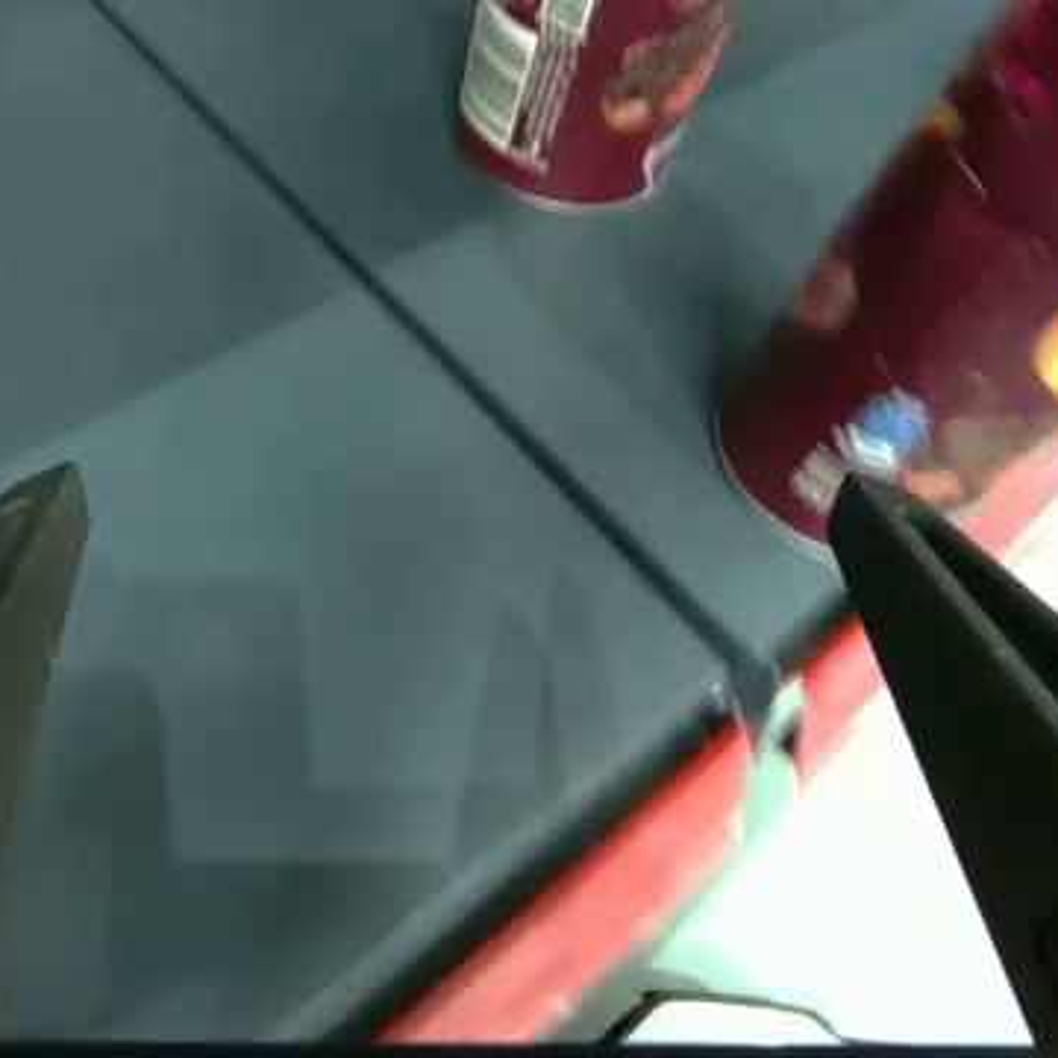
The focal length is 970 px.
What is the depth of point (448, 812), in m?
0.19
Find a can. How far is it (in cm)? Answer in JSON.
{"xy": [586, 69], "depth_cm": 24.7}
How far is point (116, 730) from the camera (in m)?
0.19
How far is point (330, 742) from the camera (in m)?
0.19
